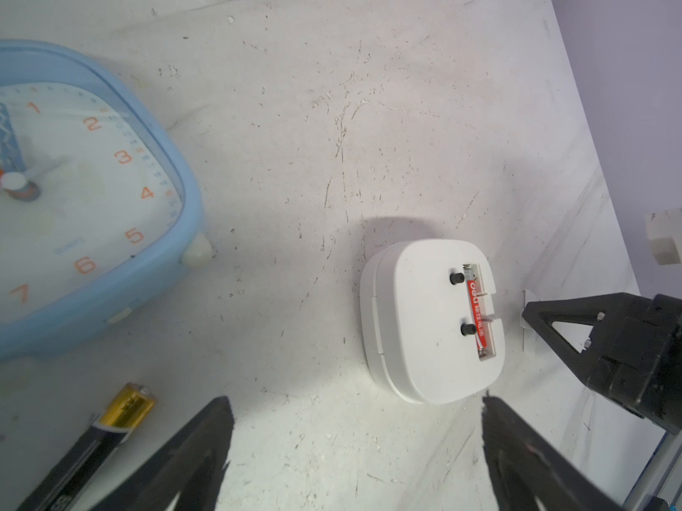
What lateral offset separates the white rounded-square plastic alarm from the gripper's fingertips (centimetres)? 4.2 right
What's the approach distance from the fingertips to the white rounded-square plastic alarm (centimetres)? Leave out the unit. 6.5
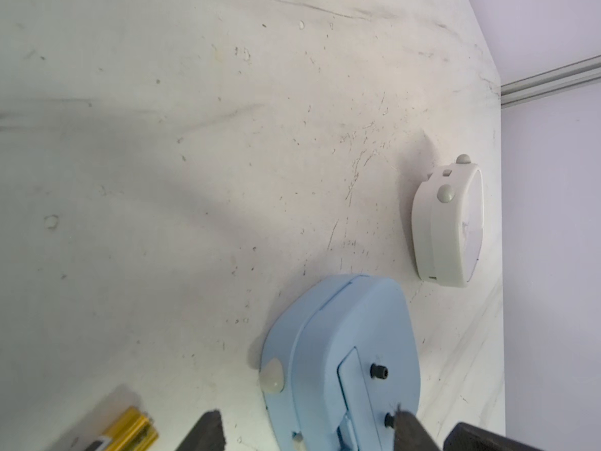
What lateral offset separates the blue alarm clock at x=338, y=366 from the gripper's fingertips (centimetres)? 1.2 right
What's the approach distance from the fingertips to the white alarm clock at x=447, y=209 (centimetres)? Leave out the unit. 18.4
